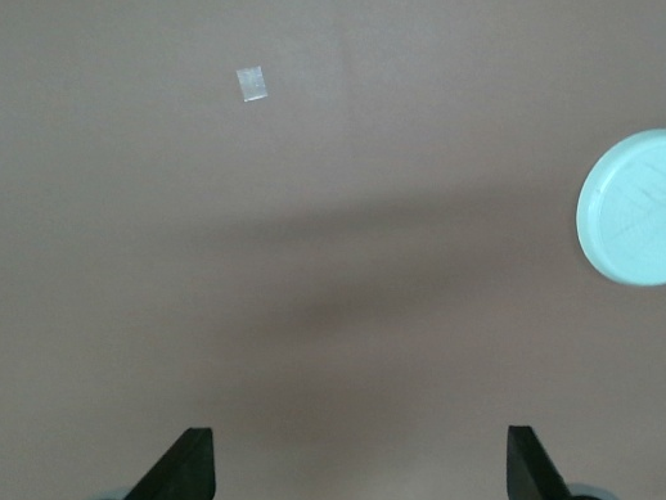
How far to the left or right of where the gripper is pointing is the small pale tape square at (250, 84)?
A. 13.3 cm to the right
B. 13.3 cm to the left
B. 13.3 cm to the left
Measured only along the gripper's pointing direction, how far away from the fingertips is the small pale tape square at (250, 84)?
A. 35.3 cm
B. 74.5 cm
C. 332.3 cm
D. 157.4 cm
A. 35.3 cm
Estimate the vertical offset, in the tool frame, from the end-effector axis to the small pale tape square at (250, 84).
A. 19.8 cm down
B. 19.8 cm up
B. 19.8 cm up
